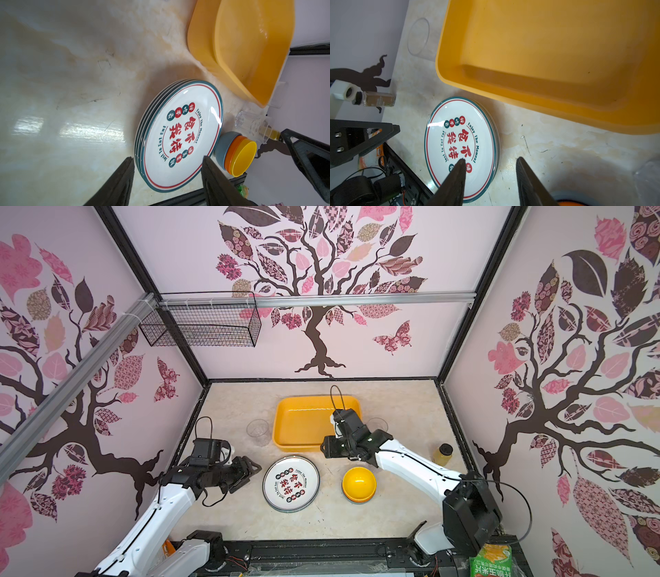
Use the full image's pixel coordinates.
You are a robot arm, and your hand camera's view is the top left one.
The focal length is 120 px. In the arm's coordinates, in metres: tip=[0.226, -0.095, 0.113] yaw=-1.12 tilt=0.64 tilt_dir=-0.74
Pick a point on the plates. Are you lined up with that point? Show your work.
Plates: at (178, 135)
Going straight down, the gripper lands at: (126, 119)
Error right in the image ~ 0.092 m
Error up in the image ~ -0.049 m
Image right, in the arm's axes = (cos(yaw), sin(yaw)) = (cos(-1.12), sin(-1.12)) = (0.436, -0.900)
Image up, in the arm's axes = (-sin(yaw), cos(yaw)) = (0.900, 0.436)
Move = error right * image right + error up * image up = 0.092 * (0.436, -0.900) + (-0.049) * (0.900, 0.436) = (-0.004, -0.104) m
Target = tip + move = (0.226, -0.095) + (-0.004, -0.104) = (0.222, -0.199) m
Length of the move = sqrt((-0.004)**2 + (-0.104)**2) = 0.104 m
Lined up (within 0.02 m)? 0.104 >= 0.02, so no
